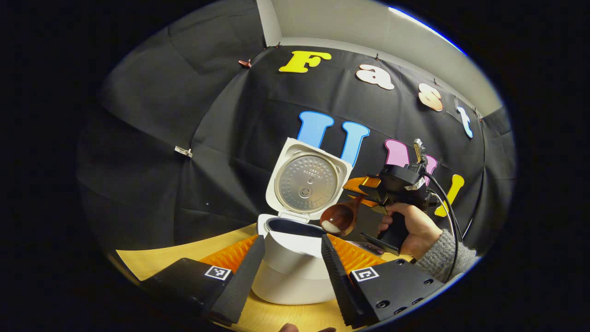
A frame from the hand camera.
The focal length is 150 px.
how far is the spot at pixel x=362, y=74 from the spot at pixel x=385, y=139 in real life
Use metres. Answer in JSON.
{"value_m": 0.452}
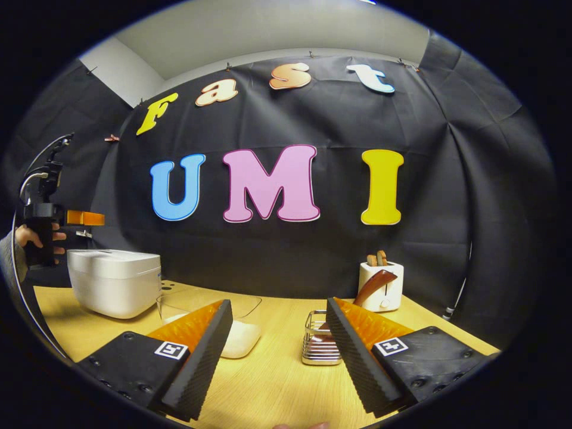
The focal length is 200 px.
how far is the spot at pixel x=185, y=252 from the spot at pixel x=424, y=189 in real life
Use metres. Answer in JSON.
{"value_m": 1.067}
